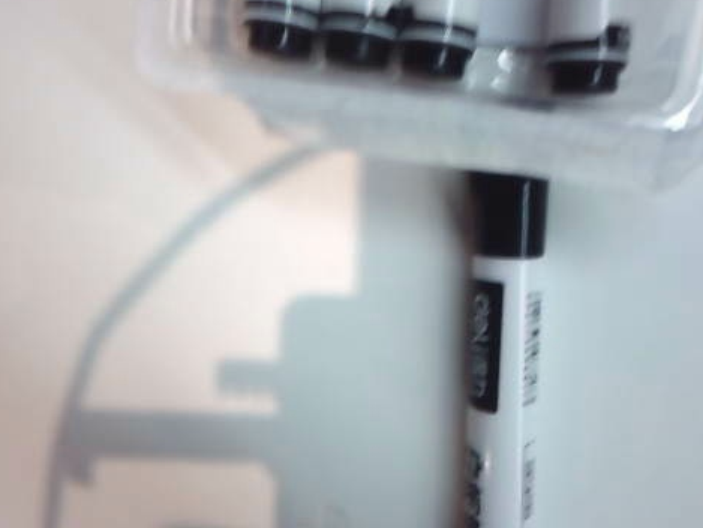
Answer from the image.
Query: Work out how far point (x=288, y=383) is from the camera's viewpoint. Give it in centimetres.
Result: About 15.9 centimeters.
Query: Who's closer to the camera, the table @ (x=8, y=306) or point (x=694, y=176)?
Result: Point (x=694, y=176).
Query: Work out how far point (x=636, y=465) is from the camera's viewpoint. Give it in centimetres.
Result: About 15.2 centimeters.
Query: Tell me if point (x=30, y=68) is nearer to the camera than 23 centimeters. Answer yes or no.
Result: Yes.
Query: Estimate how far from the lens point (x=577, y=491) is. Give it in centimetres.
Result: About 15.5 centimeters.
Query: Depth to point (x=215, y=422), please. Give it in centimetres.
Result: About 16.3 centimeters.
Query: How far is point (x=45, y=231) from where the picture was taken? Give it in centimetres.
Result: About 16.1 centimeters.
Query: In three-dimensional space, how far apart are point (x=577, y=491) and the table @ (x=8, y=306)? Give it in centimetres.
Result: About 14.0 centimeters.
